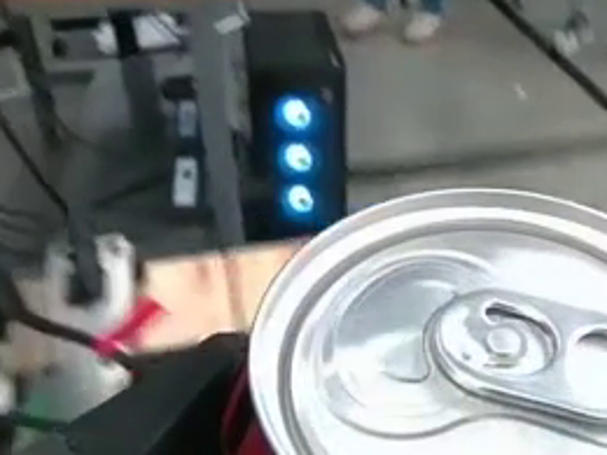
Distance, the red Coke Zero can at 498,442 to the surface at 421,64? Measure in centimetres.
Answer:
304.5 centimetres
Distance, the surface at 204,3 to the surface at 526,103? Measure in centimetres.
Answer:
162.7 centimetres
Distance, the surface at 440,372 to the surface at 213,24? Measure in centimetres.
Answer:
134.1 centimetres
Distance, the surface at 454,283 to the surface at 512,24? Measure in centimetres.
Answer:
351.0 centimetres
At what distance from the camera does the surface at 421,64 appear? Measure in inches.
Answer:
118.3 inches
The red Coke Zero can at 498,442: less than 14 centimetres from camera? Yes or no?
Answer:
Yes
